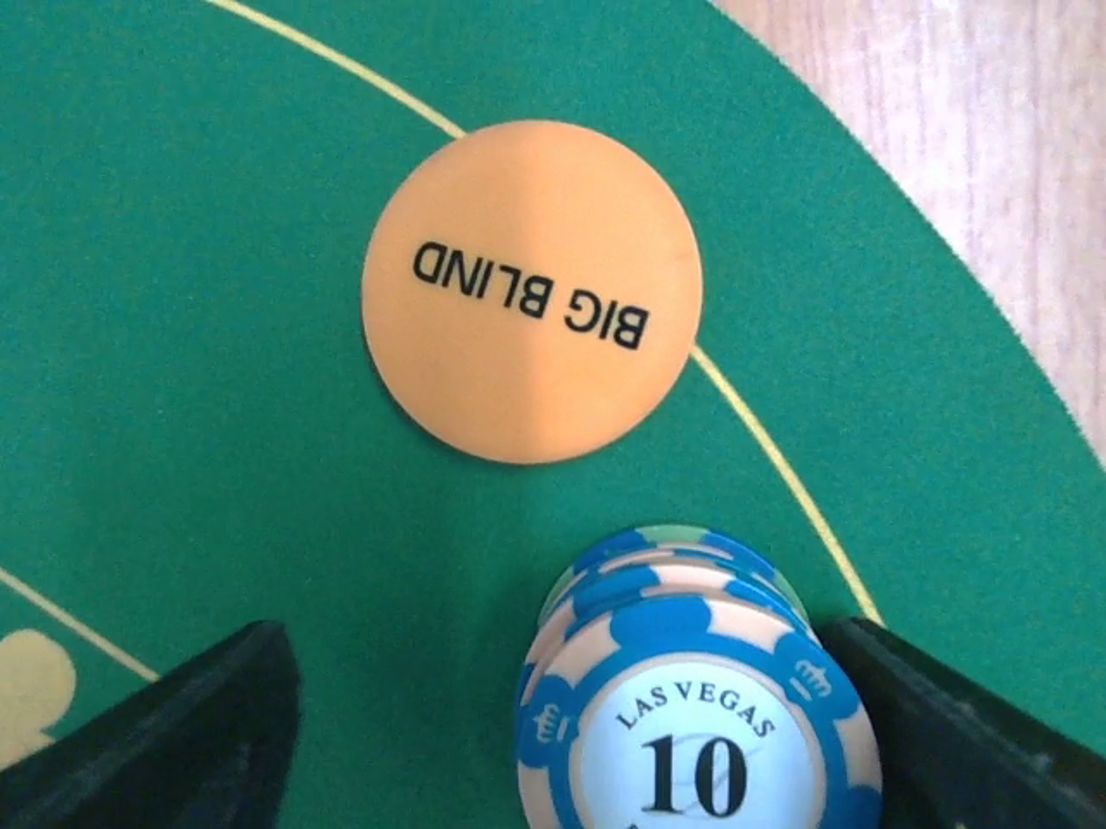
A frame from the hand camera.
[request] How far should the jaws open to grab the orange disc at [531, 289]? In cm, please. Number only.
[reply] 4.8
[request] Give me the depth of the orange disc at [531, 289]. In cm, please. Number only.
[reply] 9.5
